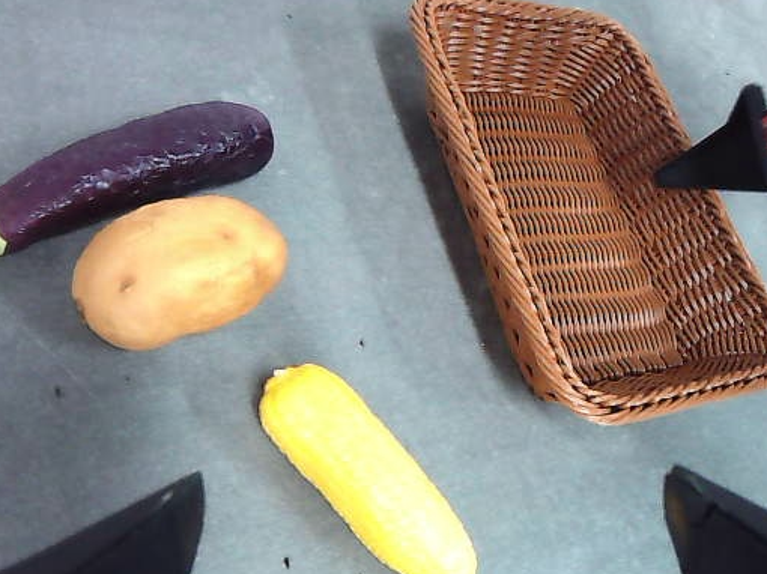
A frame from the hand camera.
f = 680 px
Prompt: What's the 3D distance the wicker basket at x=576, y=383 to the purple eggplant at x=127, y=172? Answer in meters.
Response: ~0.240 meters

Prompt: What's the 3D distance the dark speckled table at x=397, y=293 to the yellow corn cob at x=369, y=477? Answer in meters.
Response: ~0.135 meters

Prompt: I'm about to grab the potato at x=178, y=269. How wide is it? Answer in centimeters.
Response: roughly 6.0 centimeters

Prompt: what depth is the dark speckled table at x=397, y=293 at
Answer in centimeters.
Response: About 40.3 centimeters from the camera.

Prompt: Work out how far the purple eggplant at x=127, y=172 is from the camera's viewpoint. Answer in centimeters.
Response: About 32.4 centimeters.

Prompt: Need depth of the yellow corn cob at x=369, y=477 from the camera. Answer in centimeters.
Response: 30.3 centimeters or so.

